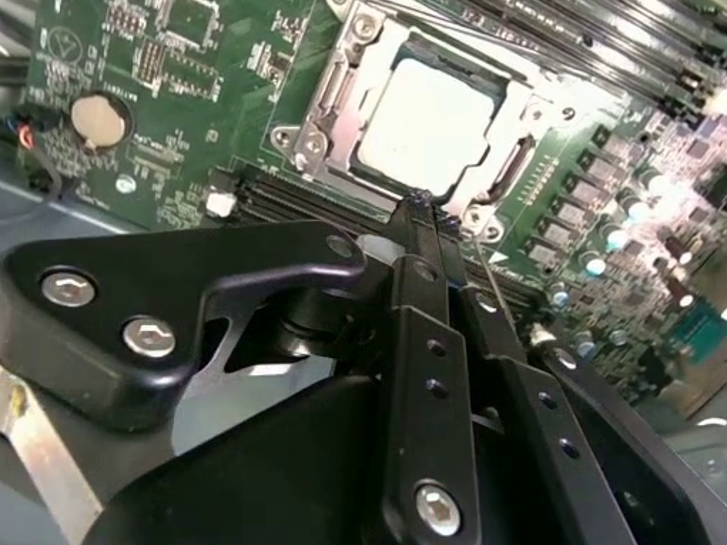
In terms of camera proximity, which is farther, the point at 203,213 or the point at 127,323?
the point at 203,213

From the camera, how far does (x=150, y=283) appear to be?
0.266ft

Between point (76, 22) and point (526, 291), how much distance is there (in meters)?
0.206

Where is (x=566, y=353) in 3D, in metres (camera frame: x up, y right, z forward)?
(-0.017, 0.043, 0.119)

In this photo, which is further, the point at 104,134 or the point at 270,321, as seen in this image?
the point at 104,134

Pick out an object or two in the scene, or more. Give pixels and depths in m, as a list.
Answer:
- metal-framed socket (352,39): 0.196 m

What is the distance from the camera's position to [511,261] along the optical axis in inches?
9.62

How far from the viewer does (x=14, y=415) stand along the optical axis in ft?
0.246

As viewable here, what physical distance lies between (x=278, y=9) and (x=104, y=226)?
0.378ft

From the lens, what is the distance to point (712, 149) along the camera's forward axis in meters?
0.214

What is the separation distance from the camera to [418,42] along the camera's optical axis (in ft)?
0.646

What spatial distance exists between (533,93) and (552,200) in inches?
1.80

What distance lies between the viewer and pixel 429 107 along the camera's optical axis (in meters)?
0.204

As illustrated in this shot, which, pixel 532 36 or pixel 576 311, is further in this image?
pixel 576 311

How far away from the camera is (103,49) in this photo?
208 mm

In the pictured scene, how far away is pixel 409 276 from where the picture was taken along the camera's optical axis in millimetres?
115

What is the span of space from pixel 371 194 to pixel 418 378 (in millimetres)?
155

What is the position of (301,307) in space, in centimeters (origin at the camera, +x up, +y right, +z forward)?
(-0.7, -1.2, 10.7)
